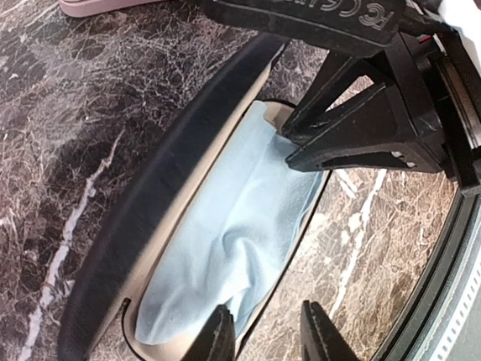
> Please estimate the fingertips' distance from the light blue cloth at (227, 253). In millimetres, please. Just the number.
54
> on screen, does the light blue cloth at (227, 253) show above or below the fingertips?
above
